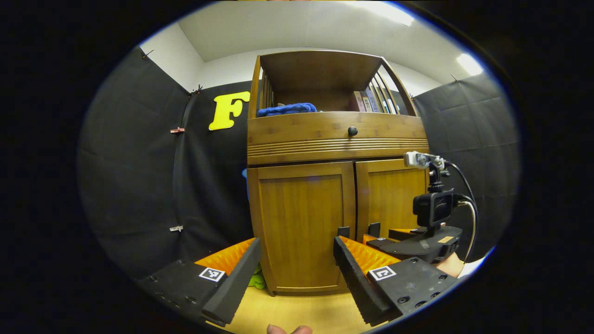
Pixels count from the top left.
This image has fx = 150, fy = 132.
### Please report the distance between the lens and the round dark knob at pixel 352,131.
I'd estimate 344 millimetres.

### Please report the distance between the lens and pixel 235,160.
I'd estimate 837 millimetres.

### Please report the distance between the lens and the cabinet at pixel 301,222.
I'd estimate 357 millimetres.

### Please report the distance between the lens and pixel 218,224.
I'd estimate 810 millimetres.

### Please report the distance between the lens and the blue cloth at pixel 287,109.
I'd estimate 431 millimetres.

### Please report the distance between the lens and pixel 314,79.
I'd estimate 684 millimetres.

